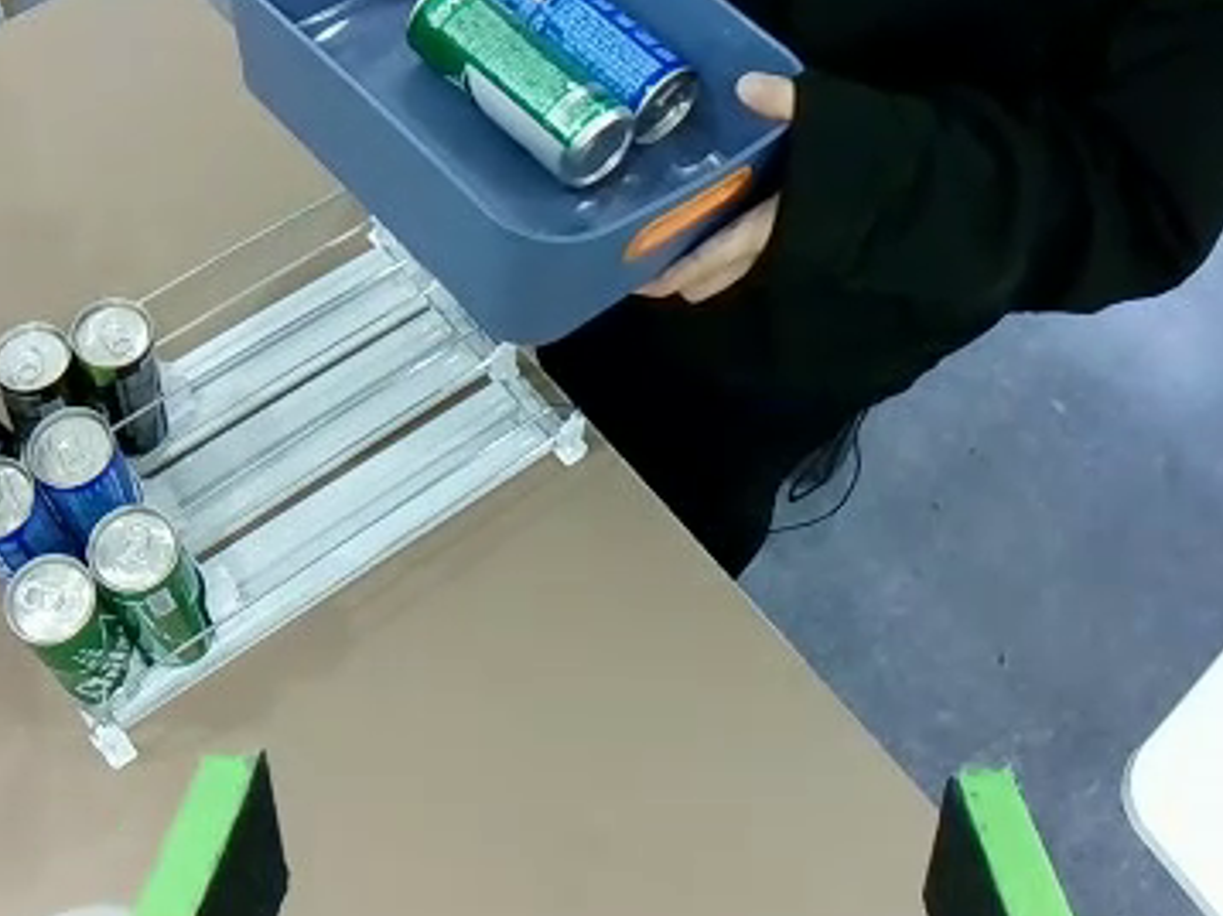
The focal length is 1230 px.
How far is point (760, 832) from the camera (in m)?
0.732
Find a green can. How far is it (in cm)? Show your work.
Pixel: (575, 131)
Edges: (490, 119), (546, 50)
Span in the image = sqrt((546 - 490)**2 + (119 - 50)**2) = 89 px
Physical span ~ 4.8 cm
Distance = focal length * physical span / span in the image = 1230 * 4.8 / 89 = 66.3 cm
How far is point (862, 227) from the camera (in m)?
0.578
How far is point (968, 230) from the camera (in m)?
0.591
